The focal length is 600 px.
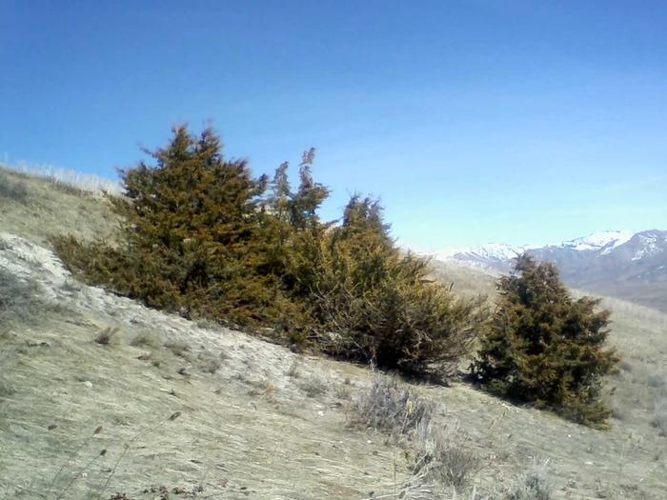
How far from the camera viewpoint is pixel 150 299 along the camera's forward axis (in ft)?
38.3

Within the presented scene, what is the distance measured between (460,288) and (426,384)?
78.4 ft

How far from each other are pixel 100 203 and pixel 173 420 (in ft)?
68.3

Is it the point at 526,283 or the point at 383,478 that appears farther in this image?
the point at 526,283

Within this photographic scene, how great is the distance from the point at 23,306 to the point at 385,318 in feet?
23.6

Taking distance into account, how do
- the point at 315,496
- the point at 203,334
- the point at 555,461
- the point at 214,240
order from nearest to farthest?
the point at 315,496 < the point at 555,461 < the point at 203,334 < the point at 214,240

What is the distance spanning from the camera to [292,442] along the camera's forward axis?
6.28 metres

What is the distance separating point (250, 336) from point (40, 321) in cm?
518

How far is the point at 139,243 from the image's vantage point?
12.5 m

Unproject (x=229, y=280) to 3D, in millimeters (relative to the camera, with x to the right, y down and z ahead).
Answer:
(-2268, 663, 12945)

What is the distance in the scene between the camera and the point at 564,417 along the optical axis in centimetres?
1295

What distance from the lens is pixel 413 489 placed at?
5184 mm

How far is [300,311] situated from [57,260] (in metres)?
5.39

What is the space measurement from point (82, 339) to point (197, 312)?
14.2 ft

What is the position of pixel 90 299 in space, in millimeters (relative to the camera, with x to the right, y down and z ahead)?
(-4183, 851, 10234)

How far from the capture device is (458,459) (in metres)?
5.73

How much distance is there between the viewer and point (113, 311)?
10070mm

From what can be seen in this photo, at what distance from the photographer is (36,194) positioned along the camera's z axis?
2138 centimetres

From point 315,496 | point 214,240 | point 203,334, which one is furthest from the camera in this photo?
point 214,240

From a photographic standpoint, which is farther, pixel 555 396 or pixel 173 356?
pixel 555 396

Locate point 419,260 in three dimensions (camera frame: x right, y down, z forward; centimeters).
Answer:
(214, 26, 1478)

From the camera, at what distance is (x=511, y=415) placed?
11.7 metres

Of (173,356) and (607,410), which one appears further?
(607,410)
